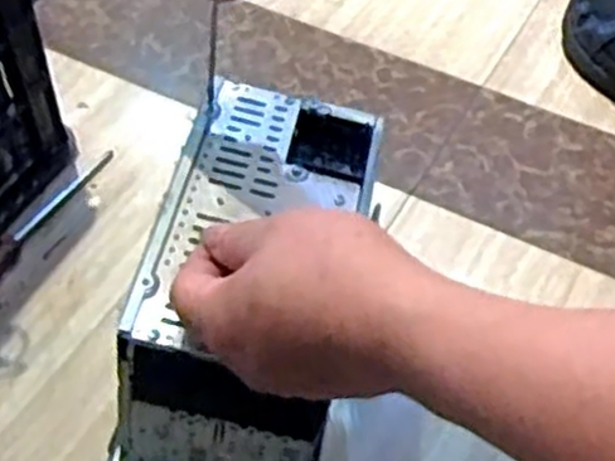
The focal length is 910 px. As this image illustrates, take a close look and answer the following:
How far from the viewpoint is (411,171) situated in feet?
2.50

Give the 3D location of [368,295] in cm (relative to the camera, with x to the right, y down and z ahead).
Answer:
(2.2, 2.3, 32.4)

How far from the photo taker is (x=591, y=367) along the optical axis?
0.26 meters

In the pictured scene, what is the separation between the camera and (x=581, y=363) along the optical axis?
10.28 inches

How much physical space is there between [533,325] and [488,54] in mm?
615

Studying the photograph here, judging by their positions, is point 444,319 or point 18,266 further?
point 18,266

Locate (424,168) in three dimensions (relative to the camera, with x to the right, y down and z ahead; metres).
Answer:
(0.099, -0.053, 0.764)

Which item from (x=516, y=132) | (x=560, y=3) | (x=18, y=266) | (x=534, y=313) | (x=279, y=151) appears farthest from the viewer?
(x=560, y=3)

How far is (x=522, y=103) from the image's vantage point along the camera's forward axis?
810mm

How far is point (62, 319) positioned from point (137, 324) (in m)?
0.27

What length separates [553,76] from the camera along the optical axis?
0.84 meters

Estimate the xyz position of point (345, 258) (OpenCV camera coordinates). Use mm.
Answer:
(14, 10, 334)

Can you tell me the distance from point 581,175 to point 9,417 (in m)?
0.48

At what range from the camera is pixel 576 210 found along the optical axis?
72.8cm

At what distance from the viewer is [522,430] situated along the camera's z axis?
27.7cm

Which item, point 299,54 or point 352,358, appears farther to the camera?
point 299,54

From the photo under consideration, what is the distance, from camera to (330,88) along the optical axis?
2.688ft

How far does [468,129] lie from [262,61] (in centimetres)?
20.5

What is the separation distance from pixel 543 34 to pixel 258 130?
1.532ft

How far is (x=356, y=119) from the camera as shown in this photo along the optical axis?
52.5cm

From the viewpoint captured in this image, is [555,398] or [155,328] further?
[155,328]

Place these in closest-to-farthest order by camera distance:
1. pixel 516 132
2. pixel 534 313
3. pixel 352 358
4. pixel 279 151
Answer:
pixel 534 313, pixel 352 358, pixel 279 151, pixel 516 132

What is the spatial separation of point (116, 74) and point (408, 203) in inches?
12.12
